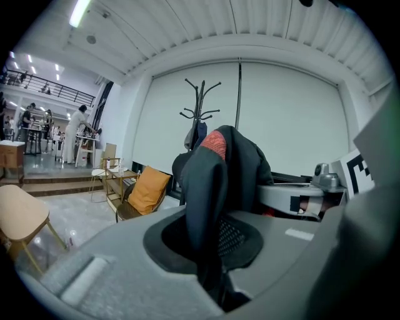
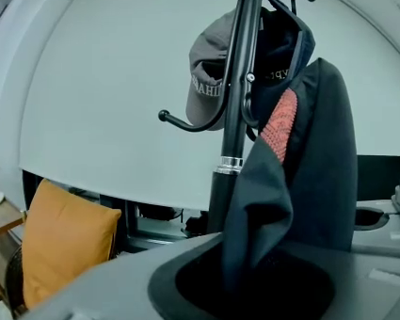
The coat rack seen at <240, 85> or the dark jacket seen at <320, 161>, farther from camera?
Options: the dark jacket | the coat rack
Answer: the coat rack
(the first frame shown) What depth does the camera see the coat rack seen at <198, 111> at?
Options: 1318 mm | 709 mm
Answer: 709 mm
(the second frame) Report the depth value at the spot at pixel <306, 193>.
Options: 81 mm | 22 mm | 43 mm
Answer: 81 mm
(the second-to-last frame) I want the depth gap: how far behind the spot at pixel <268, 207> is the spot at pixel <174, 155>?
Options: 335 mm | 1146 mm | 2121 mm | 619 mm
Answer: 1146 mm
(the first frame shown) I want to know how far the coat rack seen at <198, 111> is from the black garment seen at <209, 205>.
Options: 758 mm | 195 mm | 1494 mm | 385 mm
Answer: 758 mm
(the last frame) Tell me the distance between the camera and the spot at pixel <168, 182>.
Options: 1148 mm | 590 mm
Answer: 590 mm
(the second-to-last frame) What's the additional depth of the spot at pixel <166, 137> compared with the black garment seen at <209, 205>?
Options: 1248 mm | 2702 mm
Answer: 1248 mm
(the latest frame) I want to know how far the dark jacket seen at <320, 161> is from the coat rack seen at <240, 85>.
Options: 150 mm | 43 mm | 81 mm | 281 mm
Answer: 150 mm
